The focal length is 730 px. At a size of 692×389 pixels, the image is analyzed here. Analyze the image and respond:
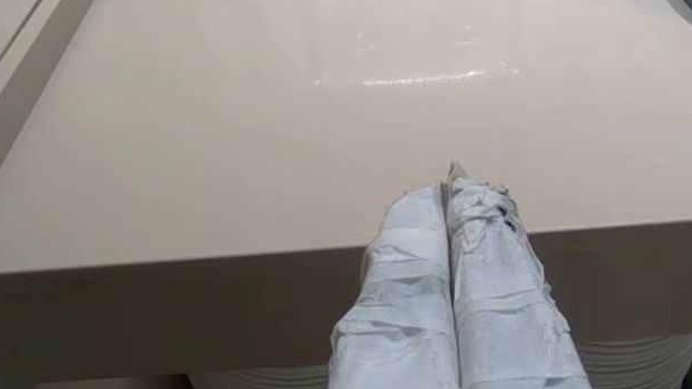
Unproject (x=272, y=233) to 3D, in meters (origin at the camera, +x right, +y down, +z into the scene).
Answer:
(-0.035, 0.018, 0.345)

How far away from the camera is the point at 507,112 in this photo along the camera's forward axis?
0.404m

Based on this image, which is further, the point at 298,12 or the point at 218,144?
the point at 298,12

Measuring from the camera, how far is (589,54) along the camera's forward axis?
44.6 centimetres

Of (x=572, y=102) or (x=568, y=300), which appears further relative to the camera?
(x=572, y=102)

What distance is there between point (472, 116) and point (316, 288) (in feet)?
0.447

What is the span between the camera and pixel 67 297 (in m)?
0.354

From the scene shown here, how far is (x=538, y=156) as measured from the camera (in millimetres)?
372

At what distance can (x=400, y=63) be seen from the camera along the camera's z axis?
0.458 meters

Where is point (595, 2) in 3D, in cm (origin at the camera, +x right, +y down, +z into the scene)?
(17.4, -13.3, 50.0)

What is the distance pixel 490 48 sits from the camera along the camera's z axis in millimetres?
463

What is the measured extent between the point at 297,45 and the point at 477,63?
12.2cm

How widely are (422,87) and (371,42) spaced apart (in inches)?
2.74

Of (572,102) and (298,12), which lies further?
(298,12)

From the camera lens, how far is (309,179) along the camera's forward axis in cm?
37.6

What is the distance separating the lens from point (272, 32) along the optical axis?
1.667 ft

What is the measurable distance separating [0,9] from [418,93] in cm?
35.6

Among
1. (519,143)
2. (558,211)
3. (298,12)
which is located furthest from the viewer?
(298,12)

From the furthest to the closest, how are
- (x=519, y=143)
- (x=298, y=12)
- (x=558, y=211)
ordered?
(x=298, y=12), (x=519, y=143), (x=558, y=211)

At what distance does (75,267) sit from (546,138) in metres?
0.245

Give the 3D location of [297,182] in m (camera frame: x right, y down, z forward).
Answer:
(-0.025, -0.006, 0.375)

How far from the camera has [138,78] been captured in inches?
18.76

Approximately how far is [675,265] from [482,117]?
0.131 metres
